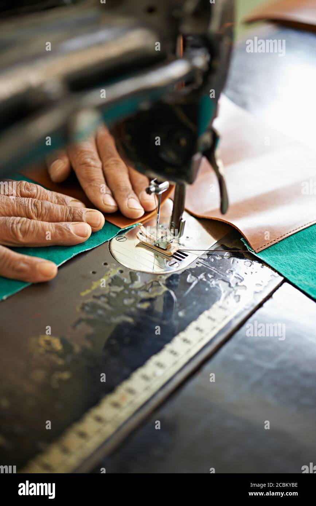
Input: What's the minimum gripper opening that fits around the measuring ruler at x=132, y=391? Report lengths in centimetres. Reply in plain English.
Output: The estimated width of the measuring ruler at x=132, y=391 is 1.6 centimetres.
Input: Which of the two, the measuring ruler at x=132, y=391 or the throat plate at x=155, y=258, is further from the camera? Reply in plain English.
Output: Looking at the measuring ruler at x=132, y=391 and the throat plate at x=155, y=258, the one further back is the throat plate.
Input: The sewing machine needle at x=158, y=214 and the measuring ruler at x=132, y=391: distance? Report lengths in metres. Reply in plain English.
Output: The 3D distance between the sewing machine needle at x=158, y=214 and the measuring ruler at x=132, y=391 comes to 0.139 metres.
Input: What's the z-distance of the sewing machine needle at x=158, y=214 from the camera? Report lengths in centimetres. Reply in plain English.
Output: The estimated depth of the sewing machine needle at x=158, y=214 from the camera is 49.4 centimetres.
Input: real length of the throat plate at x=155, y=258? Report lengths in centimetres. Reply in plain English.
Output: At full length, the throat plate at x=155, y=258 measures close to 7.1 centimetres.
